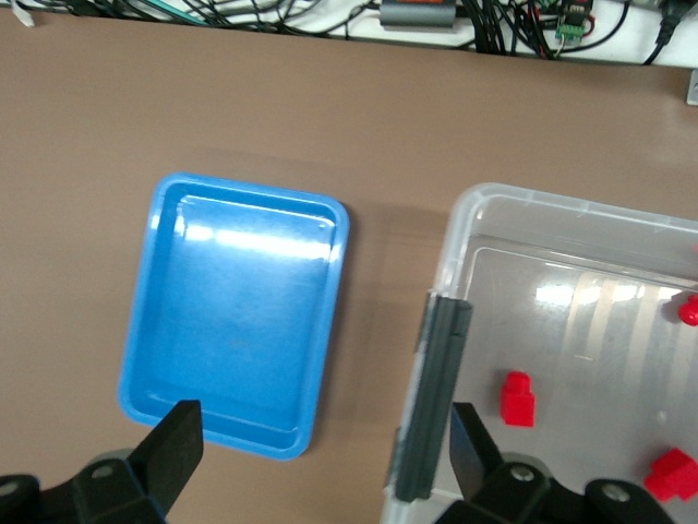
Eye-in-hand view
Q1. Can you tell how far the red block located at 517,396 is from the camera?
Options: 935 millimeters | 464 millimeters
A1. 464 millimeters

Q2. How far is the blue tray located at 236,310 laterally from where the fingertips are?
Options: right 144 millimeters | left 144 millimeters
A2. left 144 millimeters

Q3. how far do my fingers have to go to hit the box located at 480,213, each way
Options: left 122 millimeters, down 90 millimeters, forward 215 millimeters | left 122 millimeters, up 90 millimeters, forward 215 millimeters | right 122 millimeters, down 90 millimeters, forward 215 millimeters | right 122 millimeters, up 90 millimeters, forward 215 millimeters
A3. right 122 millimeters, up 90 millimeters, forward 215 millimeters

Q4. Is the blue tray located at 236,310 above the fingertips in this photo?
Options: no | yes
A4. yes

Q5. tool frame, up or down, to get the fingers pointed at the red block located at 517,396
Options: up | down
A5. down

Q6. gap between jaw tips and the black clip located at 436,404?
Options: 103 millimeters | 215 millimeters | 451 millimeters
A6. 215 millimeters

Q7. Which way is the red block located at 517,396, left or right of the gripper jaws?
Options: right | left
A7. right

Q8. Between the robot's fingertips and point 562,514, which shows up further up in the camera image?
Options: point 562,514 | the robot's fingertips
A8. the robot's fingertips

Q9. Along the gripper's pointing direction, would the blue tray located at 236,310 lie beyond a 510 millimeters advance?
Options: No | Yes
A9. No

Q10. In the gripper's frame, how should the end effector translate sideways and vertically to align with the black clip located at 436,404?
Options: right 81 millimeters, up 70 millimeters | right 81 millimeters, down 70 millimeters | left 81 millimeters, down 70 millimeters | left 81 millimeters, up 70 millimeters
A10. right 81 millimeters, down 70 millimeters

